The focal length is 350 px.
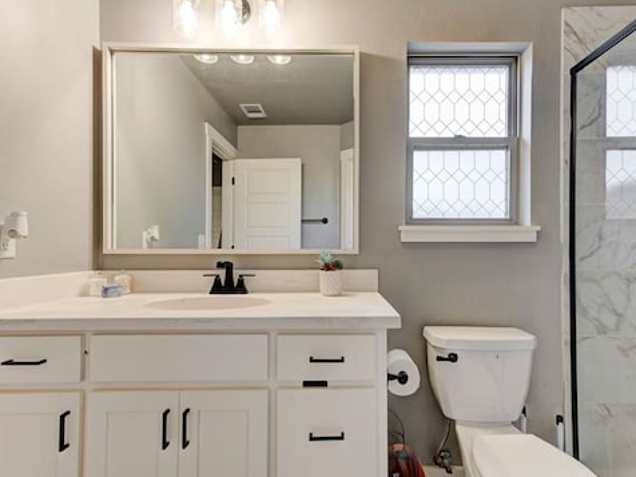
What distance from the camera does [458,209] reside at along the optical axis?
1.57m

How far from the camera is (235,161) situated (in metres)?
1.52

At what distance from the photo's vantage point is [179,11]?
147cm

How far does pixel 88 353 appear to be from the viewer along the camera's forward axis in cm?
99

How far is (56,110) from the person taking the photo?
135 centimetres

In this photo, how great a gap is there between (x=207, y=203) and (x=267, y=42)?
0.73 m

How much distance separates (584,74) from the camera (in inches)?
55.7

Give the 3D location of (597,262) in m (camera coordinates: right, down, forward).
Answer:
(1.17, 0.10, 1.38)

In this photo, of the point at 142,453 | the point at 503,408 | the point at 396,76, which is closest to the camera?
the point at 142,453

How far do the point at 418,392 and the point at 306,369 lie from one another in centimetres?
73

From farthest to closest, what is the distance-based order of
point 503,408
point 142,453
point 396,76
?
point 396,76 → point 503,408 → point 142,453

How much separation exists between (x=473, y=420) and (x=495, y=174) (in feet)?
3.44

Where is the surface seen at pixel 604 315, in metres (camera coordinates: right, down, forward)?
(1.19, 0.32, 1.36)

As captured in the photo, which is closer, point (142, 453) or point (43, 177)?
point (142, 453)

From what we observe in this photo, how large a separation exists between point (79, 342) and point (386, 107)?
1379mm

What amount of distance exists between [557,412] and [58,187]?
2.18m

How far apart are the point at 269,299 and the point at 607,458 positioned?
151 centimetres

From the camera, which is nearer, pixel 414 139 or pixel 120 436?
pixel 120 436

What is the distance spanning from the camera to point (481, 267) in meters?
1.47

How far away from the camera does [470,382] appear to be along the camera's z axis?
125 cm

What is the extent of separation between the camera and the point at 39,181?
125 centimetres

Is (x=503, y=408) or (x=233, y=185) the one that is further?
(x=233, y=185)

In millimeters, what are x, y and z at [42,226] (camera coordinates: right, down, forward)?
(-943, -39, 1266)
